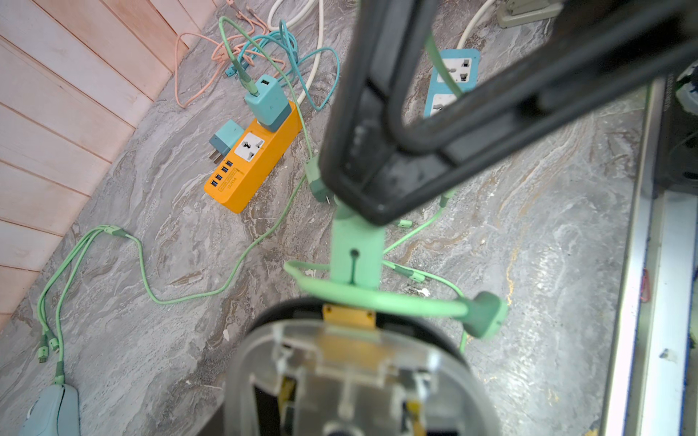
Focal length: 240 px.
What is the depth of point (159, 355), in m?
0.29
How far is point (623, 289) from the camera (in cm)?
20.2
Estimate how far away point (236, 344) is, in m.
0.27
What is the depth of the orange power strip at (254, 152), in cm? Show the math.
Physical span ≈ 5.6 cm
Endpoints: (238, 140), (274, 166)
Span in the image = sqrt((274 - 238)^2 + (166 - 140)^2) = 44 px
Distance from the camera = focal length * physical span / span in the image = 240 * 5.6 / 44 = 30.5 cm
